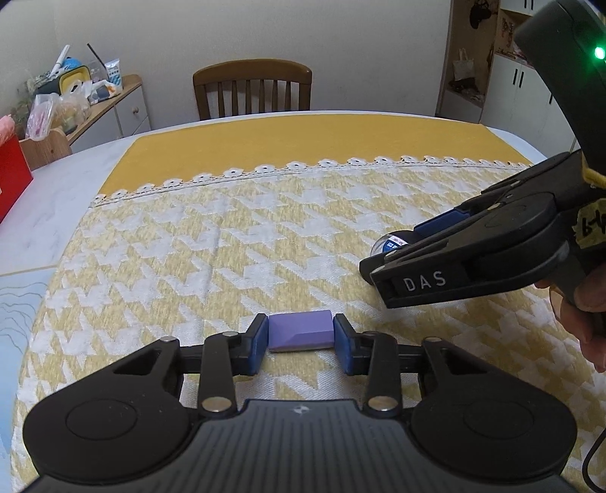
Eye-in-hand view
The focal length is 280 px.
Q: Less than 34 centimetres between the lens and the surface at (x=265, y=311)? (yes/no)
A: yes
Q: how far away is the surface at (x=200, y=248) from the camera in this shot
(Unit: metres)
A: Its depth is about 0.217 metres.
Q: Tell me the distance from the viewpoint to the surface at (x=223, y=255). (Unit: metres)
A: Somewhere near 0.212 metres.
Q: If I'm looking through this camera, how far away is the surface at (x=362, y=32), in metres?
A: Around 0.849 metres.
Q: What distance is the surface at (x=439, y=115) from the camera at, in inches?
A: 101.3 inches, roughly.
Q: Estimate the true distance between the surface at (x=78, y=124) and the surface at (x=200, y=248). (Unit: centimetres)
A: Roughly 58.2 centimetres in a straight line.
